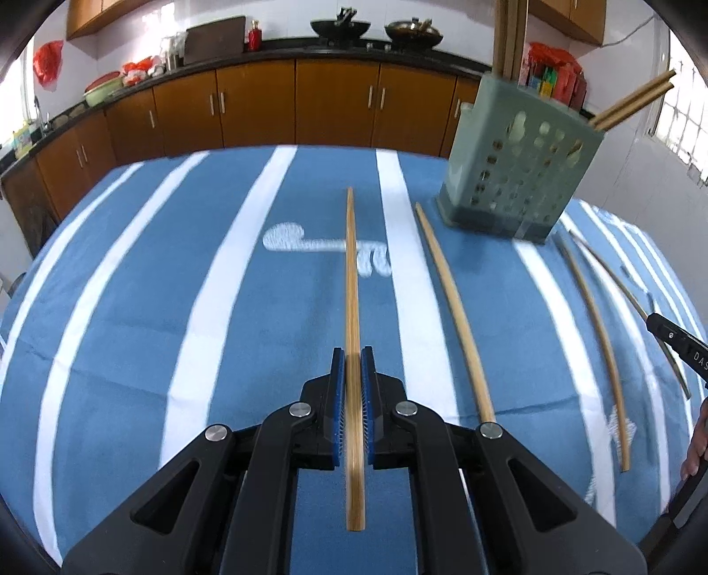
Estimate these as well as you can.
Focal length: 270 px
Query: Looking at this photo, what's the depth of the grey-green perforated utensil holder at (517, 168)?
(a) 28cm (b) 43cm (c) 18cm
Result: c
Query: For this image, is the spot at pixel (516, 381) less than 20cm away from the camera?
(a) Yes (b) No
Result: a
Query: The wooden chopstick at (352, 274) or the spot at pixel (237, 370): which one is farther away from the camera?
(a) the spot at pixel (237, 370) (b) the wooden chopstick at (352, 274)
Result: b
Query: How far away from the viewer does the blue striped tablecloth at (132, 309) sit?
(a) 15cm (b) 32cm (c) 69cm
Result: a
